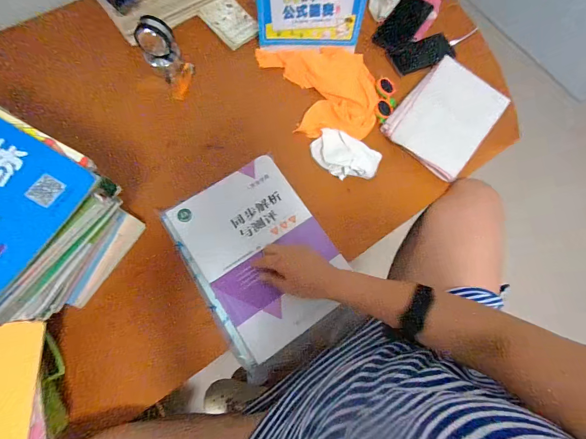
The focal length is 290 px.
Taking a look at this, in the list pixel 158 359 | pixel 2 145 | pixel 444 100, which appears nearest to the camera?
pixel 2 145

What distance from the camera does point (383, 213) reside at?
593 millimetres

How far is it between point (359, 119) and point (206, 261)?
1.347 feet

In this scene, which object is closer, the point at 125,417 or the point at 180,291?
the point at 125,417

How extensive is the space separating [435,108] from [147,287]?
0.65 m

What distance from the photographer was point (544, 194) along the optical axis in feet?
1.45

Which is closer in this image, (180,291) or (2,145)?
(2,145)

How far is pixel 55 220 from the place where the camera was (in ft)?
0.99

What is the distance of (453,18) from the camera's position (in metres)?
0.69

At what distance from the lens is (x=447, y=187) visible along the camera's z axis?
1.905ft

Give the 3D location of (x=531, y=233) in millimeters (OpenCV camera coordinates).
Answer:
(371, 22, 456)

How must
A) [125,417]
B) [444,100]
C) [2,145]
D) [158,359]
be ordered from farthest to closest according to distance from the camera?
[444,100], [158,359], [125,417], [2,145]

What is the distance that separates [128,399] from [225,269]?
262 mm

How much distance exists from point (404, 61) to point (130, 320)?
76.4 centimetres

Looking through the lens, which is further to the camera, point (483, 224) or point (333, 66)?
point (333, 66)

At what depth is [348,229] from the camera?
58.6cm

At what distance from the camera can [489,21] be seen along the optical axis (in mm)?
707

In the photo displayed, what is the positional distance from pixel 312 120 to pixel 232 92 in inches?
7.08

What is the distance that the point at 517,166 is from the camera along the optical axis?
1.656 feet

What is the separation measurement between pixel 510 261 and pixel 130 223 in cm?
65.1

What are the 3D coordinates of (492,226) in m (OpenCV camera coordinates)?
(0.347, 0.013, 0.511)

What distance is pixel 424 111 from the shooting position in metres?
0.59

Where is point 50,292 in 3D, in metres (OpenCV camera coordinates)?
(-0.326, 0.098, 0.396)
